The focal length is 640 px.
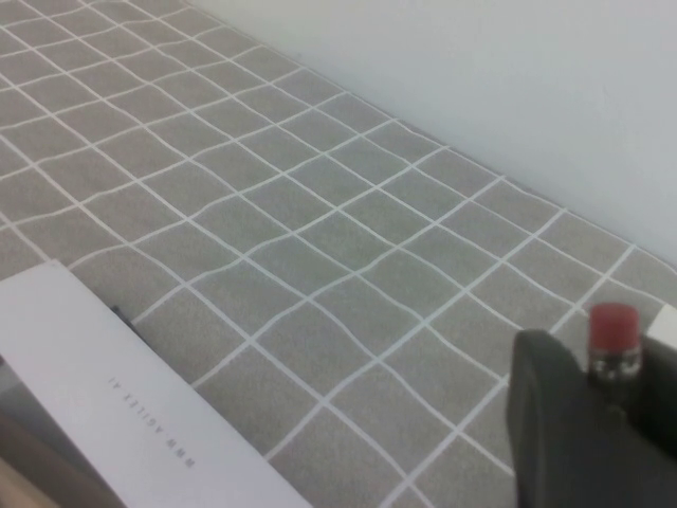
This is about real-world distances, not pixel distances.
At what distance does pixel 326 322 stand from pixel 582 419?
228 mm

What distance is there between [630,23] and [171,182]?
0.883ft

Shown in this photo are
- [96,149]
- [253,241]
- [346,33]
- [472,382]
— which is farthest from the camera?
[346,33]

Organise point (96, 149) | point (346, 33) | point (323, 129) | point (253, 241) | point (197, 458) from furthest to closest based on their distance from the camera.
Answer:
point (346, 33) > point (323, 129) > point (96, 149) > point (253, 241) > point (197, 458)

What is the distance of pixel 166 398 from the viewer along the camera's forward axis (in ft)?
0.793

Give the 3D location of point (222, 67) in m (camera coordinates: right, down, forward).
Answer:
(-0.083, -0.151, 0.498)

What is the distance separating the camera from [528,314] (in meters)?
0.330

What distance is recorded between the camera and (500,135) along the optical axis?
43.2cm

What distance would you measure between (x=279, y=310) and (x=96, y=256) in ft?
0.322

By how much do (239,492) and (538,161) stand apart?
0.299 meters

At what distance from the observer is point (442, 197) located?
403 millimetres

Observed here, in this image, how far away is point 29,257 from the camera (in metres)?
0.319

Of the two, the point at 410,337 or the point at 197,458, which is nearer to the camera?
the point at 197,458

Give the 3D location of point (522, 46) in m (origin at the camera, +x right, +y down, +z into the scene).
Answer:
(0.117, -0.131, 0.392)

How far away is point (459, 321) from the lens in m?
0.320

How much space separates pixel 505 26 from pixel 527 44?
18 millimetres

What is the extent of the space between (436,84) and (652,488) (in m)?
0.411

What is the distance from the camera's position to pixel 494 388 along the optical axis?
0.289 metres

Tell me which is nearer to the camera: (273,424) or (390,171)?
(273,424)

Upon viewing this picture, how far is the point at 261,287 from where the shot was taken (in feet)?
1.053

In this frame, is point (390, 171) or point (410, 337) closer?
point (410, 337)

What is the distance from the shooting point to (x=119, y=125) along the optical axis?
0.421m

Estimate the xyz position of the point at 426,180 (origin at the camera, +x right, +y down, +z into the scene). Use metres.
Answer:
(0.063, -0.052, 0.414)
